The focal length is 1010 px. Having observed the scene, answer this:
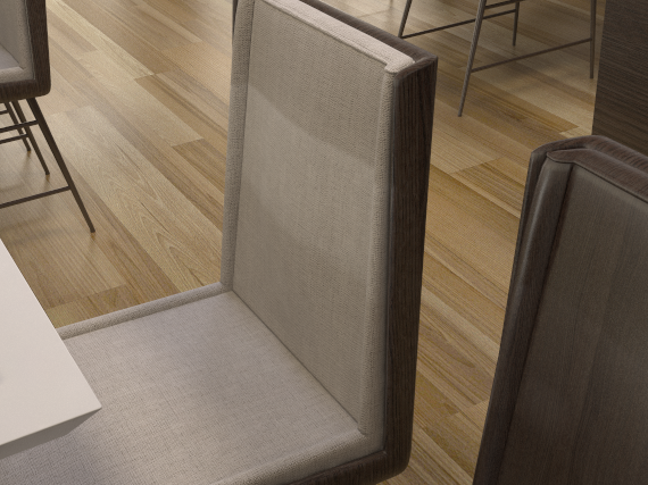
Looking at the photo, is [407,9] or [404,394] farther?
[407,9]

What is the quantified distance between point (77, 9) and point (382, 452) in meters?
3.30

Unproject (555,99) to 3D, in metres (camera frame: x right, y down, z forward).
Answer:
(0.72, -0.45, 3.17)

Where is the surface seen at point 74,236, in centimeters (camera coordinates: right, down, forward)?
(-63, -1, 250)

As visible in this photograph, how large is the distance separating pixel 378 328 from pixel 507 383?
0.22 m

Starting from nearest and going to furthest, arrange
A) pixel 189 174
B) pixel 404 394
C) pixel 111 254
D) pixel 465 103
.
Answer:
pixel 404 394 → pixel 111 254 → pixel 189 174 → pixel 465 103

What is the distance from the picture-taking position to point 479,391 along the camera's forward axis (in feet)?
6.51

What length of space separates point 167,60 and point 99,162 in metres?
0.81

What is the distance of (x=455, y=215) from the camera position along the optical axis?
8.41ft

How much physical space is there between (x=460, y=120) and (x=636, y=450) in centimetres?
230

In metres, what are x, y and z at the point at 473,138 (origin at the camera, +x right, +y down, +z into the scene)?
(0.43, -0.31, 2.95)

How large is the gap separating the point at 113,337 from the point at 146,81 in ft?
7.08

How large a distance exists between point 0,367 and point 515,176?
207 centimetres

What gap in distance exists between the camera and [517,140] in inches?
115

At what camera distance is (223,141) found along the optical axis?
2.96 m

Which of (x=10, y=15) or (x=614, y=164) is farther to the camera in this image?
(x=10, y=15)

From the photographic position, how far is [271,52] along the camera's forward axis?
1228mm

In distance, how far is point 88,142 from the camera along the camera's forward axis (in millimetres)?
2973

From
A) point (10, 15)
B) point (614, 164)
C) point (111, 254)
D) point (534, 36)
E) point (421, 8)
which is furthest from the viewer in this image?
point (421, 8)

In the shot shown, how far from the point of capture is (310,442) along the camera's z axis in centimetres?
120

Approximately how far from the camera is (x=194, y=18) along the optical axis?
155 inches

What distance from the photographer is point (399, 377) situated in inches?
46.1

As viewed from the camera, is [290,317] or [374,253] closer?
[374,253]
